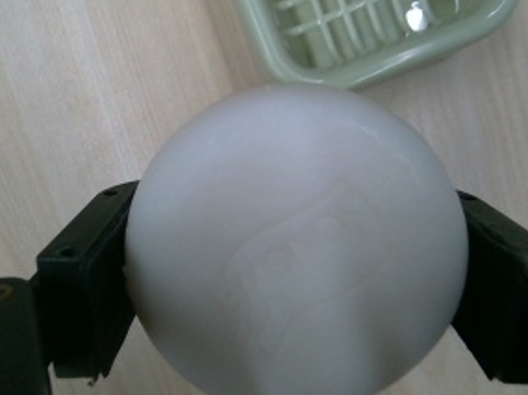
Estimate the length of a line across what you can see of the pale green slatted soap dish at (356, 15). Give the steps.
Actual size ≈ 7.9 cm
Edges: (245, 20), (502, 20)
Size in the image = 502 - 245 = 257 px
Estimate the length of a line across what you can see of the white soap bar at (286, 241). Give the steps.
Actual size ≈ 6.1 cm
Edges: (126, 241), (465, 241)
Size in the image = 465 - 126 = 339 px
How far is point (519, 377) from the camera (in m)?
0.068
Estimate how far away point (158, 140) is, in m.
0.166
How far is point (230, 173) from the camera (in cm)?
6.6
